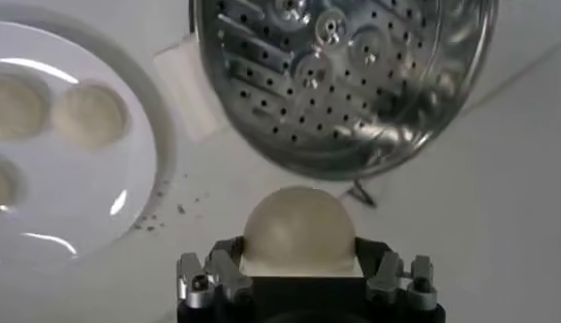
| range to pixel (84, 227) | 0.487 m |
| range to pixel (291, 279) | 0.164 m |
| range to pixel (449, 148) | 0.645 m |
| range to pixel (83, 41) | 0.425 m |
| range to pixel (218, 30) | 0.330 m |
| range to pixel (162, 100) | 0.473 m |
